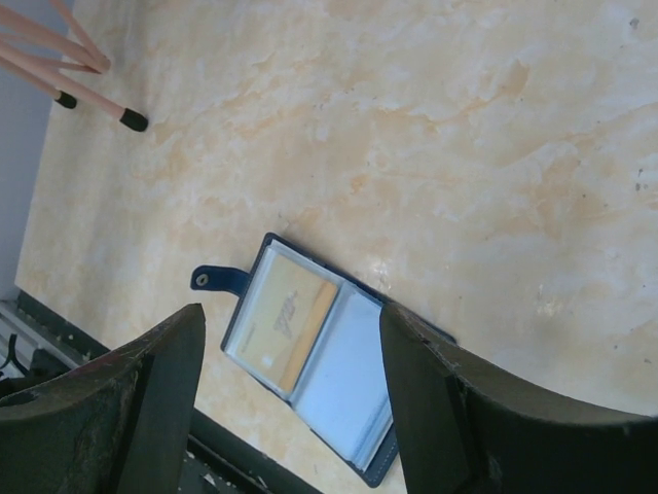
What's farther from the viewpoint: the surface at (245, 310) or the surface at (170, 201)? The surface at (170, 201).
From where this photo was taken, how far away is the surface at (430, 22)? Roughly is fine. Approximately 12 in.
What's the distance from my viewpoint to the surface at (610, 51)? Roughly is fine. Approximately 9 in.
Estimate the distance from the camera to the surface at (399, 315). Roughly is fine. Approximately 5 in.
